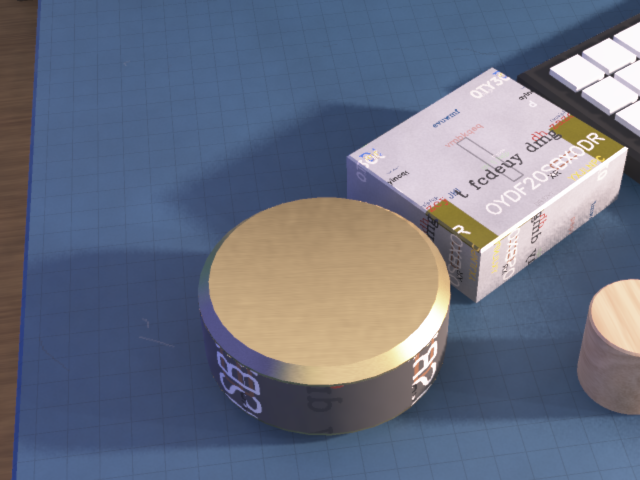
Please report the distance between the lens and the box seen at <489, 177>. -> Approximately 44.0 centimetres.
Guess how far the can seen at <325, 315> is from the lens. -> Approximately 38.5 centimetres.
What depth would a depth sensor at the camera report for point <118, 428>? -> Approximately 39.9 centimetres.
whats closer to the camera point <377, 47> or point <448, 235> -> Point <448, 235>.
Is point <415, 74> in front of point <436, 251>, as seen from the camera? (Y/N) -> N.
